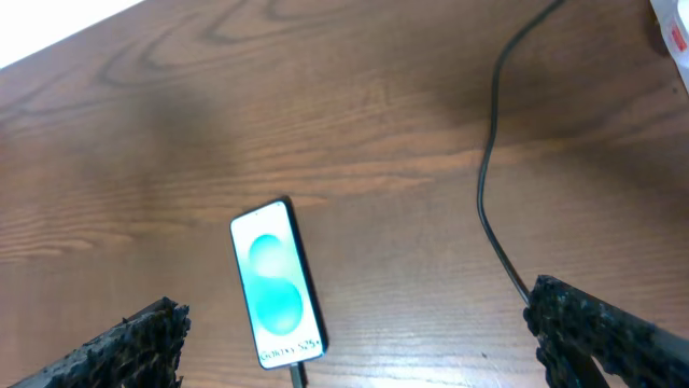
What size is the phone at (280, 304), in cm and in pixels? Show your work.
True size ~ 15.7 cm
Endpoints: (257, 208), (295, 362)
Size in the image = sqrt((295 - 257)**2 + (362 - 208)**2) = 159 px
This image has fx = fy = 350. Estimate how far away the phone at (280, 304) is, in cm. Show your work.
Distance from the camera = focal length * true size / size in the image = 350 * 15.7 / 159 = 34.6 cm
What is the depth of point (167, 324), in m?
0.086
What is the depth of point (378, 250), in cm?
33.0
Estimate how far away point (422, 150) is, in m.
0.331
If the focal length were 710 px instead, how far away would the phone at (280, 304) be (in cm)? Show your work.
Distance from the camera = focal length * true size / size in the image = 710 * 15.7 / 159 = 70.1 cm
